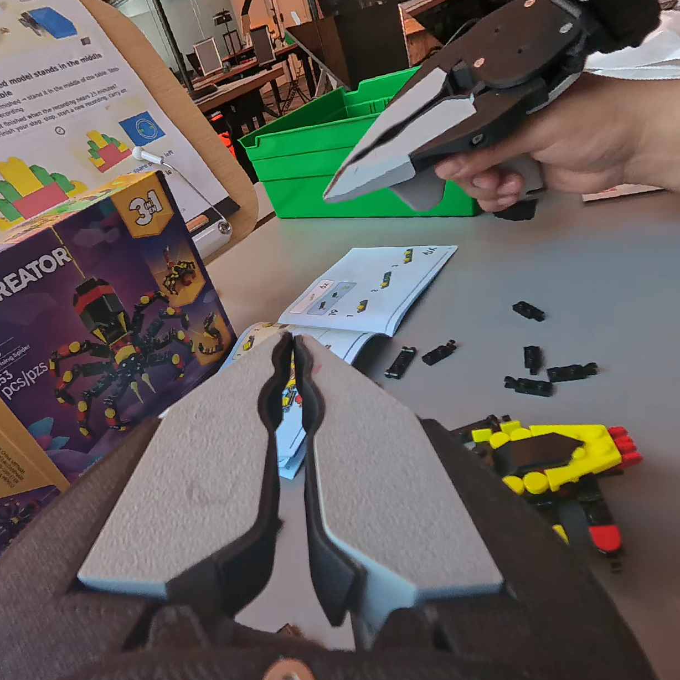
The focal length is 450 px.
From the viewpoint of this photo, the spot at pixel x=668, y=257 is 31.0 centimetres away.
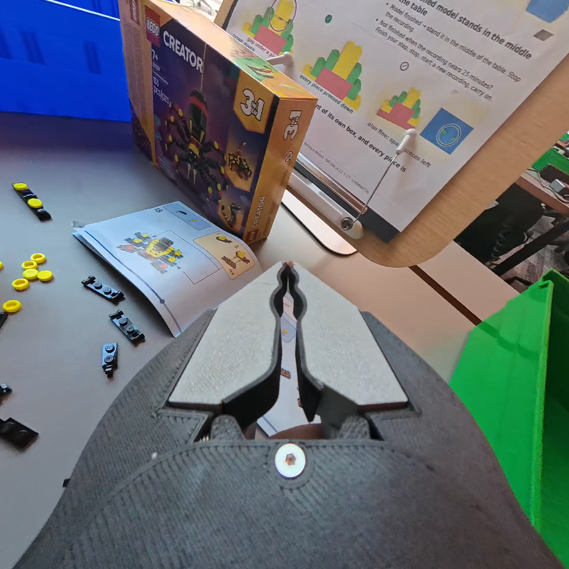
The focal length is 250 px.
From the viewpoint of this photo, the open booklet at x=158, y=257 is 20.7 centimetres away.
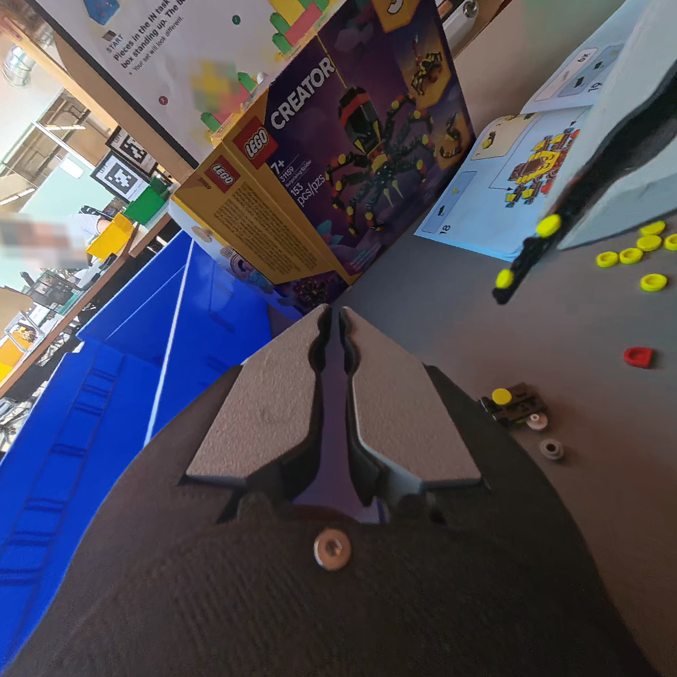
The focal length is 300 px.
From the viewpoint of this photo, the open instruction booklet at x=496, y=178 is 21.2 centimetres away.
